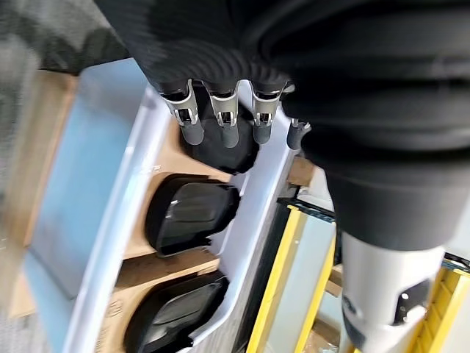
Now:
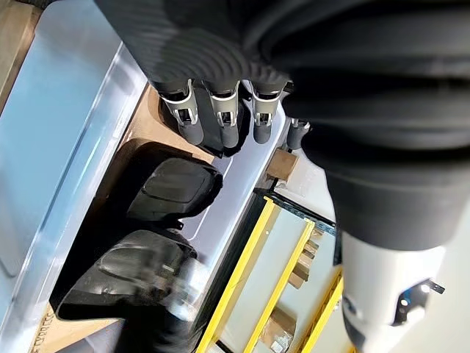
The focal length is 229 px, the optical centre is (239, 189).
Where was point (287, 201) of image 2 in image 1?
[312, 207]
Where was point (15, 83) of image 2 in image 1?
[61, 139]
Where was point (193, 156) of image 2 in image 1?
[209, 177]
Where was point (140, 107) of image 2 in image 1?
[162, 144]
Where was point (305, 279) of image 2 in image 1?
[343, 286]
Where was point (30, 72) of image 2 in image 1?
[72, 129]
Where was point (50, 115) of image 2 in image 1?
[92, 161]
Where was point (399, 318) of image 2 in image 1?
on the gripper
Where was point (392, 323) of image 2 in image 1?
on the gripper
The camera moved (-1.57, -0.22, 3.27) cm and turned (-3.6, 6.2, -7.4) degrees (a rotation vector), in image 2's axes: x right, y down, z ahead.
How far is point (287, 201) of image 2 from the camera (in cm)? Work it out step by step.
Match in image 1: (312, 207)
Lens distortion: small
Corrected for the turn = (312, 207) rotated by (3.6, -6.2, 7.4) degrees = (283, 200)
Parallax in x = 283 - 287 = -4 px, too small to triangulate
Estimated depth ≈ 129.0 cm
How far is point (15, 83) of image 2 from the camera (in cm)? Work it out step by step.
Match in image 1: (61, 139)
Lens distortion: small
Corrected for the turn = (61, 139) rotated by (3.6, -6.2, 7.4) degrees = (23, 91)
Parallax in x = 23 - 15 = 8 px, too small to triangulate
Estimated depth ≈ 29.8 cm
